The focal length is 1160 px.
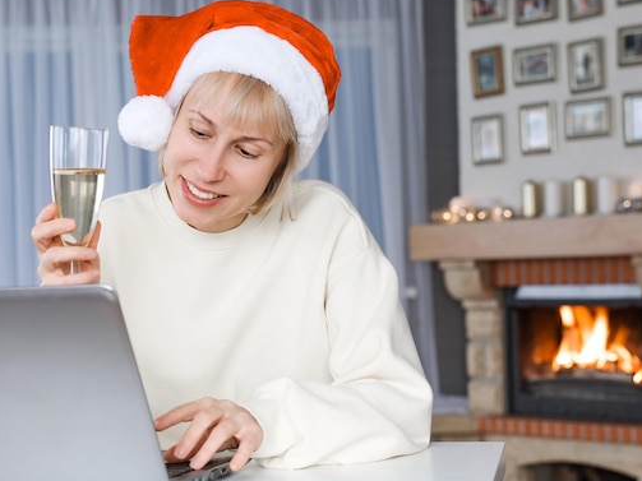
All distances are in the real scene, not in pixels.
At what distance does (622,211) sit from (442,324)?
121 centimetres

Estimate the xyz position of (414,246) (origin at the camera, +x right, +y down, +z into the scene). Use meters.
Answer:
(0.39, 0.03, 4.85)

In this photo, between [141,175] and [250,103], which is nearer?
[250,103]

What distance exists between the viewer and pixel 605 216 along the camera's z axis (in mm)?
4313

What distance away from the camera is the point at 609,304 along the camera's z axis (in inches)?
177

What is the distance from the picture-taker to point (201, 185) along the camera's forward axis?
1.54 m

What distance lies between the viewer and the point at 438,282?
5237mm

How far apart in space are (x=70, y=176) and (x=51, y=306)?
25 centimetres

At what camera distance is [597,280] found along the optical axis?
450 centimetres

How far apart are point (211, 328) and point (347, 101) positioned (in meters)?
3.67

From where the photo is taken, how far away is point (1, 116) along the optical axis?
202 inches

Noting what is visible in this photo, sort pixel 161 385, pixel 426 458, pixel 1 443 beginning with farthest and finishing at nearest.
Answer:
pixel 161 385 → pixel 426 458 → pixel 1 443

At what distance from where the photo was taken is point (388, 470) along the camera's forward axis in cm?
126

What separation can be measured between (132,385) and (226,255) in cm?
65

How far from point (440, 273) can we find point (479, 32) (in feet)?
3.55

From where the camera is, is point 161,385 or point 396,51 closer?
point 161,385

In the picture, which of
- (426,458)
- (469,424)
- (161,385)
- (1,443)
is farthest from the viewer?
(469,424)

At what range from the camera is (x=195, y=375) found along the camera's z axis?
1.61m

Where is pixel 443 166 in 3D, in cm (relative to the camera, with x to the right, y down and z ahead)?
(55, -34, 526)

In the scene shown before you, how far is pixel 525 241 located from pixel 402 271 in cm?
78

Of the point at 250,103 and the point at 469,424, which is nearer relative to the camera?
the point at 250,103

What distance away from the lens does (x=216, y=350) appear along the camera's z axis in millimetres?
1623

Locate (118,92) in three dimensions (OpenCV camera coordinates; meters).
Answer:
(-0.91, -0.66, 5.18)
